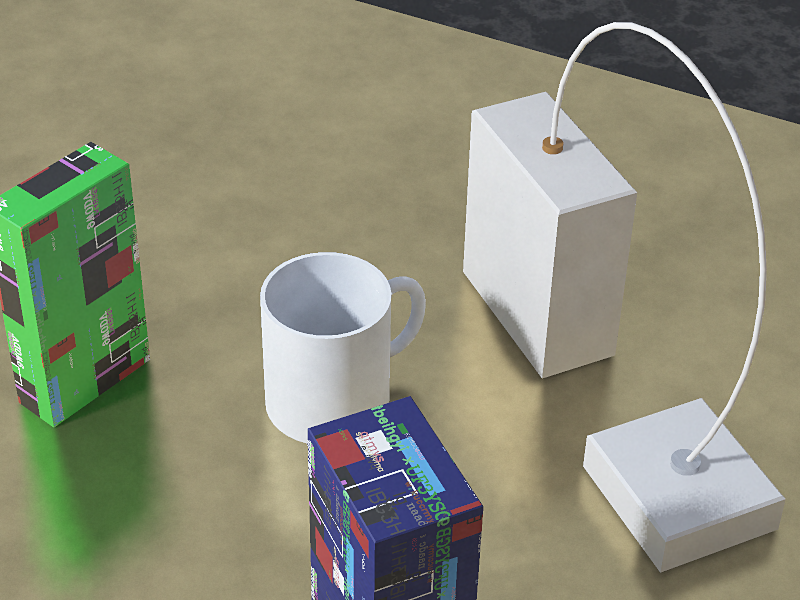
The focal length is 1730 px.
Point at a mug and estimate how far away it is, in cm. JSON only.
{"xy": [331, 363], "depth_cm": 114.2}
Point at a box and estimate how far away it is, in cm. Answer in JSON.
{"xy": [72, 282], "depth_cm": 114.5}
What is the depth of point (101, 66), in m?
1.534
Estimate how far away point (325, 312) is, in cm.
122.5
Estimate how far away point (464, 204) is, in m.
1.396
